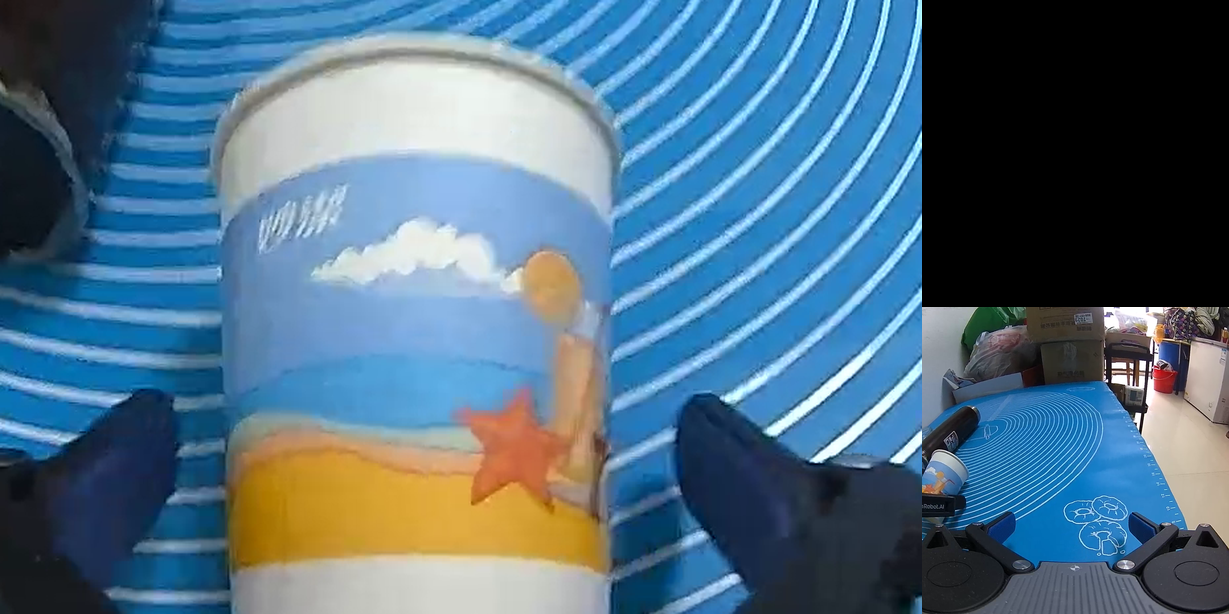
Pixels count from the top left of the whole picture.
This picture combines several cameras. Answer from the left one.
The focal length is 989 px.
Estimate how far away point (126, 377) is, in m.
0.191
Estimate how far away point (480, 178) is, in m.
0.129
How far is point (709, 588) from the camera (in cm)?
15.5
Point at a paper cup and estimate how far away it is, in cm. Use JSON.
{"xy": [417, 356], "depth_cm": 11.8}
